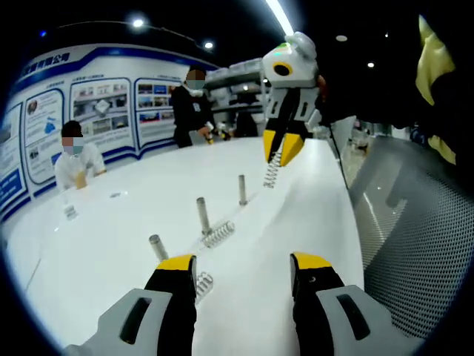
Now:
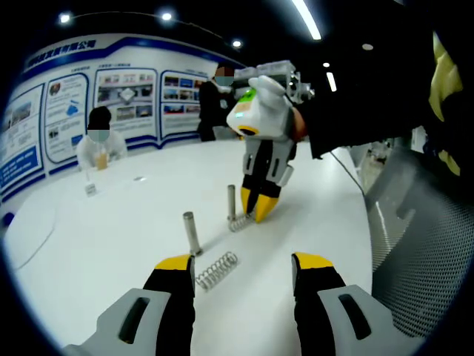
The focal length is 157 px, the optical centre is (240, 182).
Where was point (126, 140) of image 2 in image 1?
[103, 154]
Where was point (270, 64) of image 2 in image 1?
[243, 63]
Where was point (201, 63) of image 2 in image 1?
[174, 68]
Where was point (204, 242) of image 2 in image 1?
hidden
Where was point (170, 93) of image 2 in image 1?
[145, 101]
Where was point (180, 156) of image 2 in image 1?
[157, 166]
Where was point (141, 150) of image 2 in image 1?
[120, 162]
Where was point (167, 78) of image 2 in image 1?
[140, 86]
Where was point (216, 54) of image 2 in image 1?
[188, 57]
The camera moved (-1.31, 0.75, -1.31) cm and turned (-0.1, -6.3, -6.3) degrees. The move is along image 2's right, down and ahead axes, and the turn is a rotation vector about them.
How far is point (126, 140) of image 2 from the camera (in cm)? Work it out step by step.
In image 1: (103, 154)
Lens distortion: too large to triangulate
Depth by eye ≈ 161.7 cm
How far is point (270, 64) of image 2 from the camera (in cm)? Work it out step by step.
In image 1: (243, 63)
Lens distortion: too large to triangulate
Depth by eye ≈ 198.4 cm
